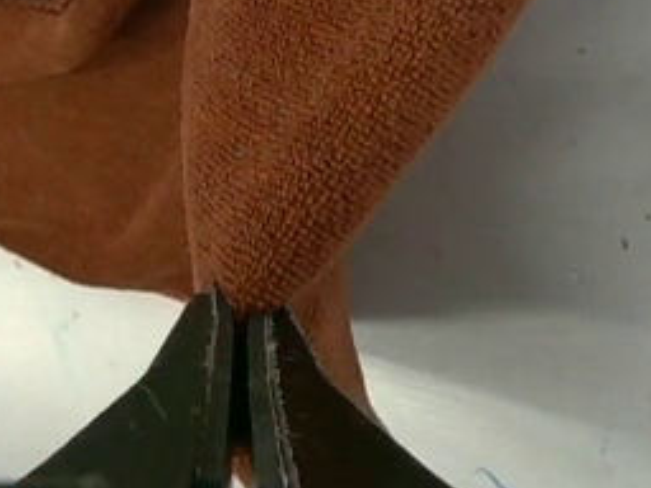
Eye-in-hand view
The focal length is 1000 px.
Operator: Please determine how far apart the spot at (29, 189) and the spot at (517, 235) are. (Unit: m) Return JSON.
Robot: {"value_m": 0.155}
Operator: Please determine how far apart the spot at (306, 29) and the spot at (100, 252) are. (Unit: m) Return JSON.
Robot: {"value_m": 0.169}
Operator: Please determine how far apart the spot at (253, 260) and the spot at (471, 466) are. (Unit: m) Return JSON.
Robot: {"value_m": 0.142}
Operator: does the spot at (392, 275) sit closer to the lens than the spot at (29, 189) does
Return JSON.
Robot: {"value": true}
